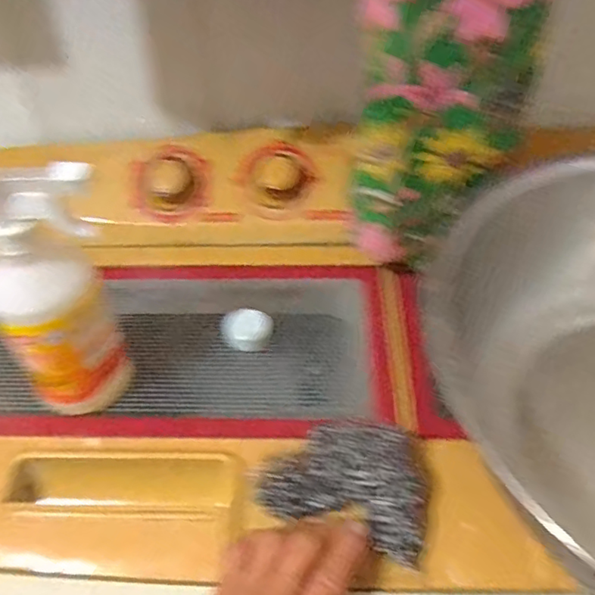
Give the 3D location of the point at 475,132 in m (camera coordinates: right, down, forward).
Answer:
(0.132, -0.124, 0.432)

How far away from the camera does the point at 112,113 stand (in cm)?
67.3

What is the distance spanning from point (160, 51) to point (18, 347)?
0.319 m

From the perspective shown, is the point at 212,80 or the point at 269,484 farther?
the point at 212,80

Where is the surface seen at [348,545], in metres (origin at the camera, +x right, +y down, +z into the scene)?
(0.030, 0.147, 0.351)

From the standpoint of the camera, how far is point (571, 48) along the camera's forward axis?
0.537 metres

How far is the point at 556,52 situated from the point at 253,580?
20.16 inches

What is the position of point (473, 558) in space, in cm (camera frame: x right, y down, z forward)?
(11.3, 16.8, 38.5)

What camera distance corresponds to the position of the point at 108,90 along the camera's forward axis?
0.652 m

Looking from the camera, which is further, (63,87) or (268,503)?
(63,87)

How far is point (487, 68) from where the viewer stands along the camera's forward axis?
40.0cm

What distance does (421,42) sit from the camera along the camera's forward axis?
1.257 ft

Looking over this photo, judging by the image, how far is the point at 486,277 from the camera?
457 millimetres

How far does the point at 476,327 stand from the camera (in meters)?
0.460

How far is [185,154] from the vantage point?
0.582 m

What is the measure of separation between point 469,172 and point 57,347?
0.335 metres

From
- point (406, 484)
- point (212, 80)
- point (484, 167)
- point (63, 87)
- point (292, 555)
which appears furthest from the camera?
point (63, 87)

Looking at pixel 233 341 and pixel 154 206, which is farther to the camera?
pixel 154 206

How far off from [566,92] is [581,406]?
0.976ft

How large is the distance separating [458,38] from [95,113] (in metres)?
0.454

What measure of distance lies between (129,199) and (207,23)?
18.3 cm

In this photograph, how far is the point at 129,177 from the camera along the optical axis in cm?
56.5

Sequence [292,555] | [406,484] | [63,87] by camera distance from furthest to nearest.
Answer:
[63,87]
[406,484]
[292,555]
